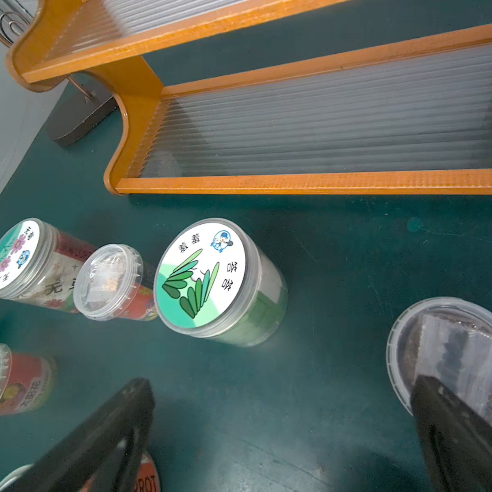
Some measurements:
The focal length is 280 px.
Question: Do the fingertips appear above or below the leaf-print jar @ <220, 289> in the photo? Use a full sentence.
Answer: In the photo, the fingertips are below the leaf-print jar @ <220, 289>.

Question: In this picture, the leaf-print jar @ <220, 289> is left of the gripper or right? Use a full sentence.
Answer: Relative to the gripper, the leaf-print jar @ <220, 289> is on the left.

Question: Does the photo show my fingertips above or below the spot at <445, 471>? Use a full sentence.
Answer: In the photo, the fingertips are above the spot at <445, 471>.

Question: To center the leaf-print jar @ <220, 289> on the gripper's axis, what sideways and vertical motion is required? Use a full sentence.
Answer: To center the leaf-print jar @ <220, 289> on the tool axis, the gripper moves 42 millimeters left and 28 millimeters down.

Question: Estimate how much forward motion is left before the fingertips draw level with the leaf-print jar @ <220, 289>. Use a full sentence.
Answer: Along the tool axis, the leaf-print jar @ <220, 289> sits beyond the tool tip by 96 millimeters.

